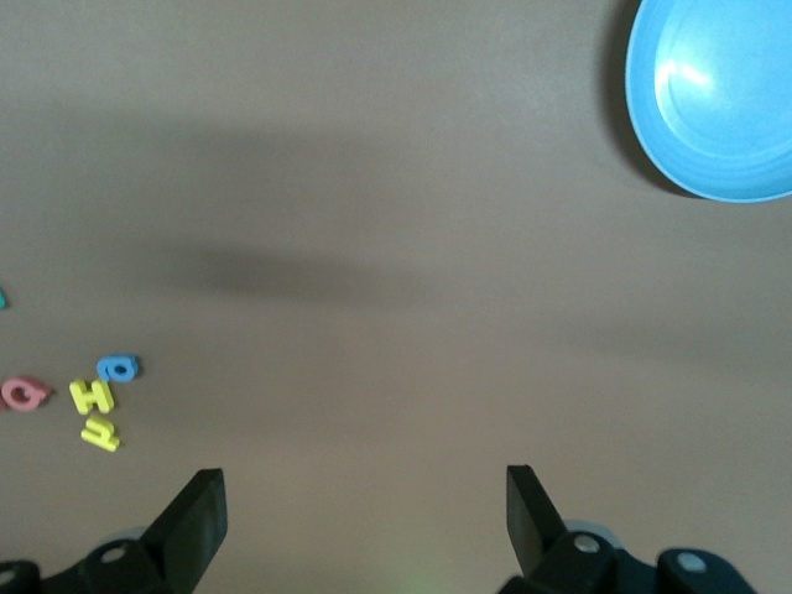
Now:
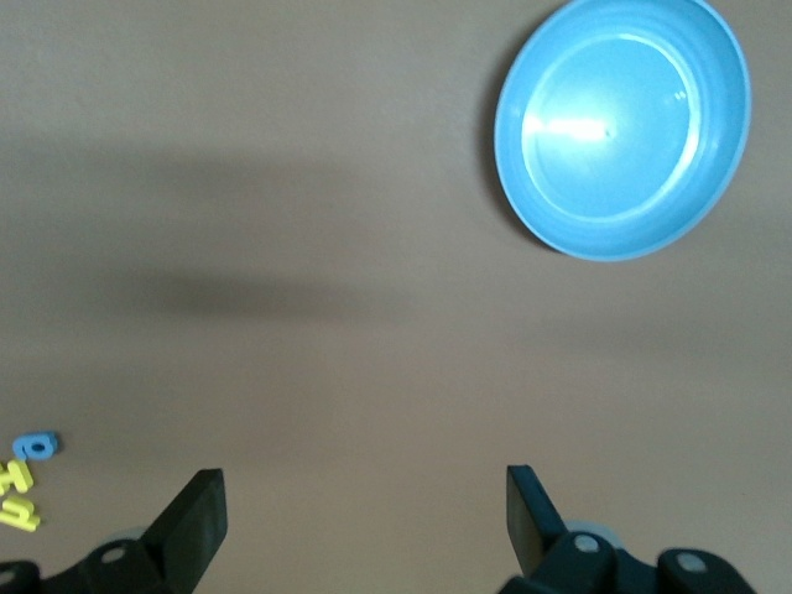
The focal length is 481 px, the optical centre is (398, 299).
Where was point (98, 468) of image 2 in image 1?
[175, 396]
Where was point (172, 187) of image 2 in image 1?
[270, 102]
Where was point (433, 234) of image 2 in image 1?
[546, 170]
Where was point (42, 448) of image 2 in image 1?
[124, 371]
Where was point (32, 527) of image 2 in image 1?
[112, 448]
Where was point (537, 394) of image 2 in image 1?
[638, 356]
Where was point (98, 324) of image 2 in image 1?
[184, 248]
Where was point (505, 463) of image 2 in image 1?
[592, 427]
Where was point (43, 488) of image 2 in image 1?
[123, 410]
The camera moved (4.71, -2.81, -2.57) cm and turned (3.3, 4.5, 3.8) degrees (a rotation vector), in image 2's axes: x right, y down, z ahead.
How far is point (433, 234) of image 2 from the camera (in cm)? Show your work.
Same point in image 1: (546, 170)
Lens distortion: small
Without the rotation = (546, 170) rotated by (-3.3, -4.5, -3.8) degrees = (496, 194)
Disparity in x = 496 - 433 = 63 px
Pixels from centre = 496 - 398 = 98 px
Depth = (focal length * move right - pixels from centre * move ahead) / disparity = (481 * 4.71 - 98 * (-2.57)) / 63 = (2265.51 - (-251.86)) / 63 = 2517.37 / 63 = 40.0 cm
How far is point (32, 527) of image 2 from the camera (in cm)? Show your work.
Same point in image 1: (112, 448)
Lens distortion: small
Without the rotation = (112, 448) rotated by (-3.3, -4.5, -3.8) degrees = (64, 509)
Disparity in x = 64 - 32 = 32 px
Pixels from centre = 64 - 398 = -334 px
Depth = (focal length * move right - pixels from centre * move ahead) / disparity = (481 * 4.71 - (-334) * (-2.57)) / 32 = (2265.51 - 858.38) / 32 = 1407.13 / 32 = 44.0 cm
